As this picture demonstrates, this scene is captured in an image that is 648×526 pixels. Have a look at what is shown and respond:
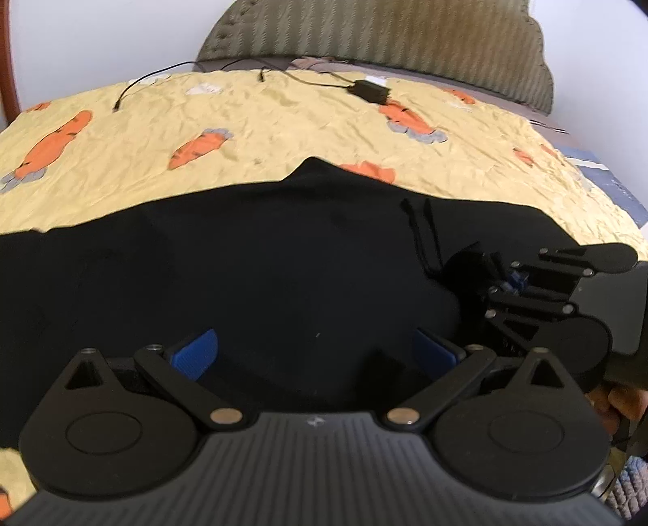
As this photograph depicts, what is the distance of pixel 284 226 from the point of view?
0.727 ft

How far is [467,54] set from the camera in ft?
3.417

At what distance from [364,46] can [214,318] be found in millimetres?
1158

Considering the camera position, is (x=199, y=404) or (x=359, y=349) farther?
(x=359, y=349)

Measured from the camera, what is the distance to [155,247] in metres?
0.187

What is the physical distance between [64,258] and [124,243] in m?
0.049

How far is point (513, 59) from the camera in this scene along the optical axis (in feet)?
3.608

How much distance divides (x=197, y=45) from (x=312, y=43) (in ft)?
1.317

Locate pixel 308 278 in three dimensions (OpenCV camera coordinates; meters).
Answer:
(-0.005, 0.013, 0.195)

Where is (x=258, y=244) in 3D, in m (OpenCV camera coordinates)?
(-0.039, -0.009, 0.205)

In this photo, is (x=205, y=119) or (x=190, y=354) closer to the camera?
(x=190, y=354)

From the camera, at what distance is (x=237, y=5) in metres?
0.693

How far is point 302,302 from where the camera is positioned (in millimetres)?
182

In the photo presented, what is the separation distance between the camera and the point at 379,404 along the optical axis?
14.7cm

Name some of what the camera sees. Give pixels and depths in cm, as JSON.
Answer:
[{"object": "carrot-print sheet", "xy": [263, 117], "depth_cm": 39.2}, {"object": "black pants", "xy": [244, 275], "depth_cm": 18.6}]

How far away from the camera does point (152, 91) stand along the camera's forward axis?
461 mm

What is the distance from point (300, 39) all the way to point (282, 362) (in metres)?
1.072

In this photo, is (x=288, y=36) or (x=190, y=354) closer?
(x=190, y=354)
